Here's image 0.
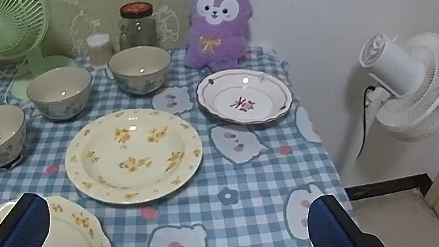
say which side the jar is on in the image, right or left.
left
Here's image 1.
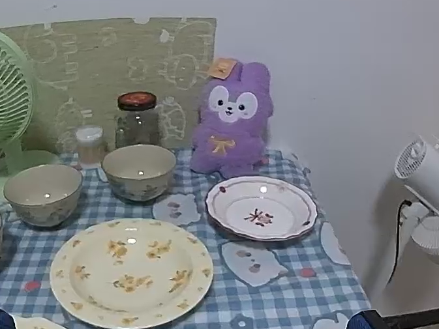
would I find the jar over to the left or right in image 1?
left
